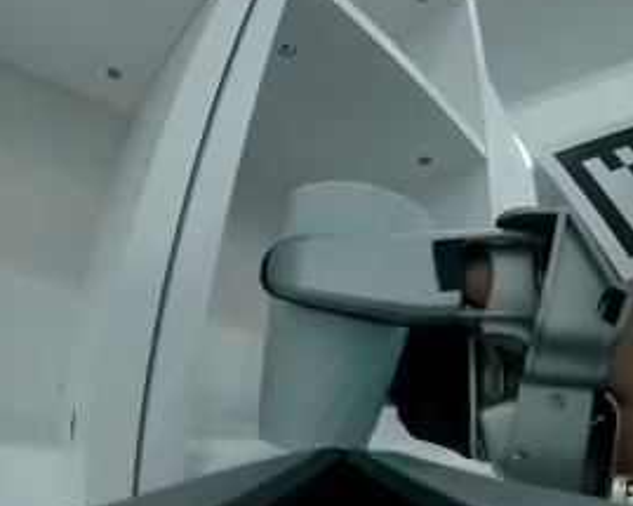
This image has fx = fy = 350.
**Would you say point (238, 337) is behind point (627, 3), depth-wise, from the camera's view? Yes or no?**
no

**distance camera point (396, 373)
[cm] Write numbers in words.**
seventeen centimetres

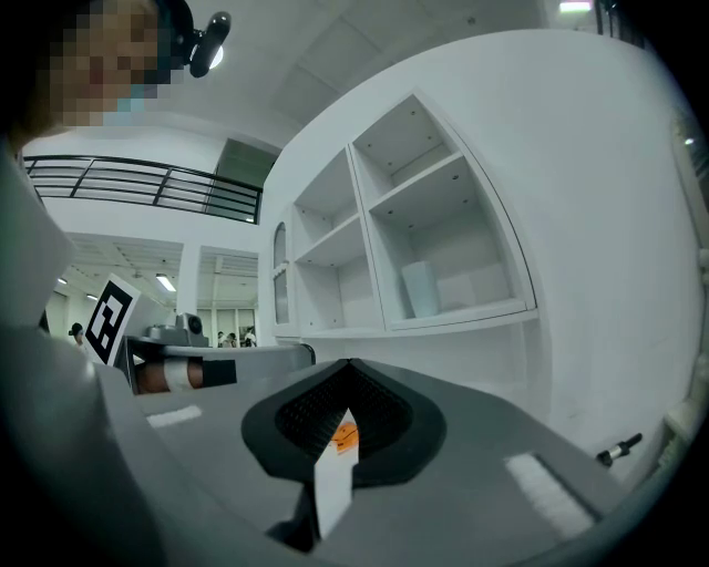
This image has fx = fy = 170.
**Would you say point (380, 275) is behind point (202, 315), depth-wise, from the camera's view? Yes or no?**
no

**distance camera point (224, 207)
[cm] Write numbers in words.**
two hundred five centimetres

